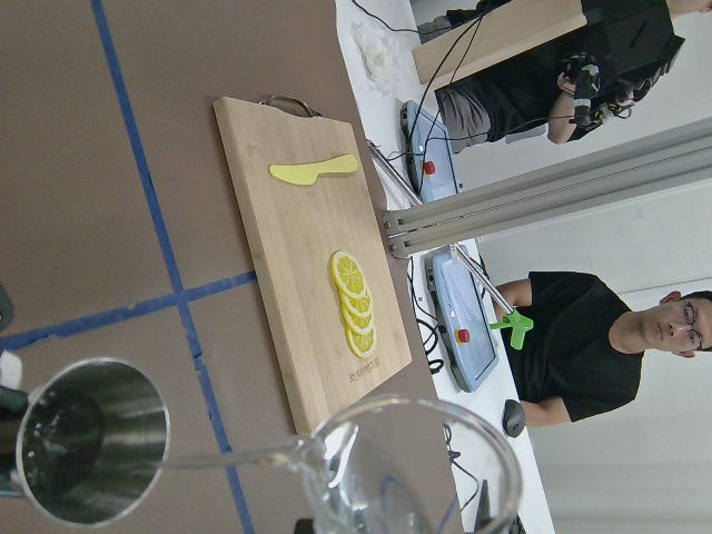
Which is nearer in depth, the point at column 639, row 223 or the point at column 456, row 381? The point at column 456, row 381.
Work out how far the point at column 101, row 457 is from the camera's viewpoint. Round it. 19 centimeters.
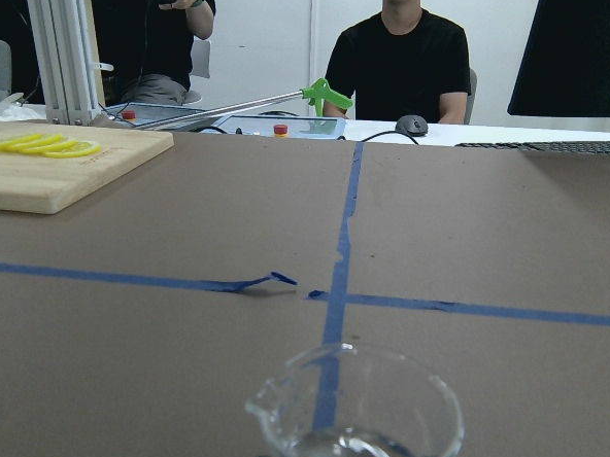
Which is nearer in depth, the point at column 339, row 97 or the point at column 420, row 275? The point at column 420, row 275.
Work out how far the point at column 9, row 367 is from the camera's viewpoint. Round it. 23 centimeters.
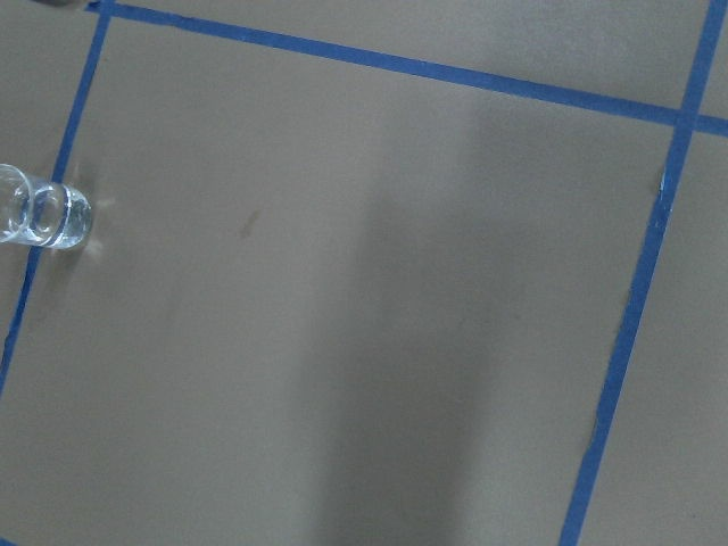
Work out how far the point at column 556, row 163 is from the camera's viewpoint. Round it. 32 centimeters.
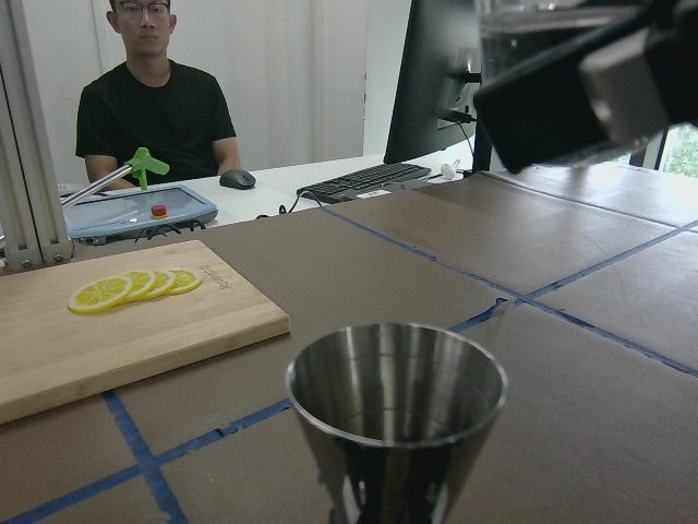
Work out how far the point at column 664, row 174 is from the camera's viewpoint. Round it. 111 centimeters.
